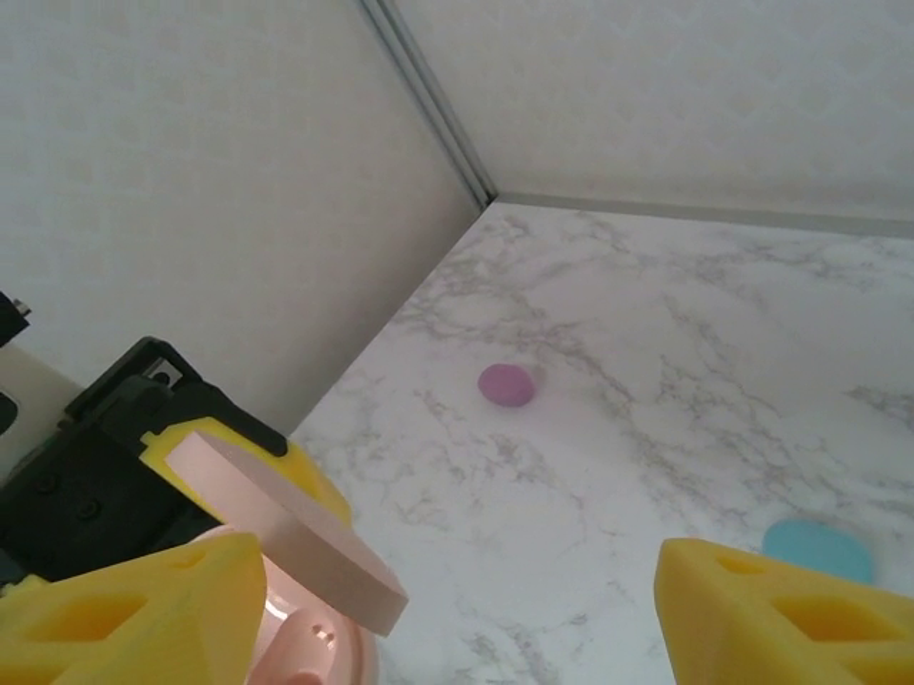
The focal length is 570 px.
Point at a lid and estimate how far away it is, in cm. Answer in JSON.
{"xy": [306, 541], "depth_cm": 9.4}
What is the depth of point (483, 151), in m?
0.867
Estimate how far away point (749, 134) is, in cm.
55.1
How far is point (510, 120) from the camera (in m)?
0.764
